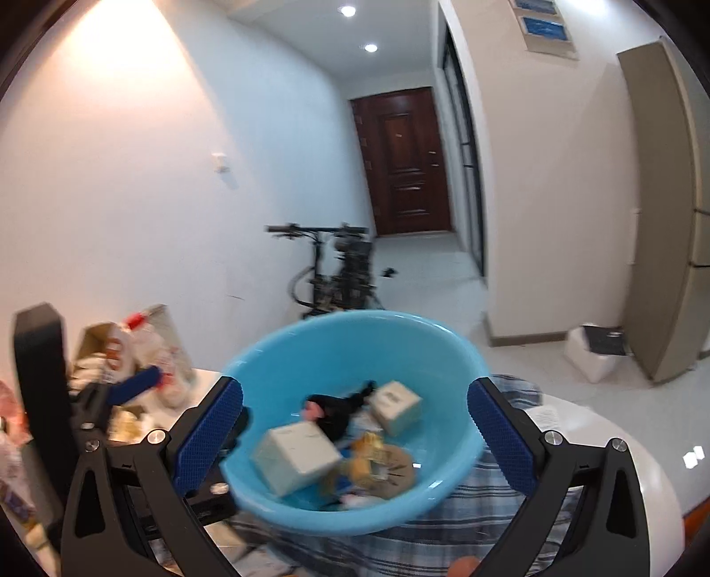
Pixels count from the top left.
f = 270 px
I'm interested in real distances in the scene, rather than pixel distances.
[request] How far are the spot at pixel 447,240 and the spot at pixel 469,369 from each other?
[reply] 344cm
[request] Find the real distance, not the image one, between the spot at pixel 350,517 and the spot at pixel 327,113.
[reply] 307cm
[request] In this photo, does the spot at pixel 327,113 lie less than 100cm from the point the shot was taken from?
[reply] no
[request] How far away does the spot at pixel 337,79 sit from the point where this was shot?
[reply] 266cm
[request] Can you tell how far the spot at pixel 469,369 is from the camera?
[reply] 25cm
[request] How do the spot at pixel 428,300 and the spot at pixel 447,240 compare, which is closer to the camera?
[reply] the spot at pixel 428,300
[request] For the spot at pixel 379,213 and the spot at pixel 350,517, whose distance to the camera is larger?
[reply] the spot at pixel 379,213
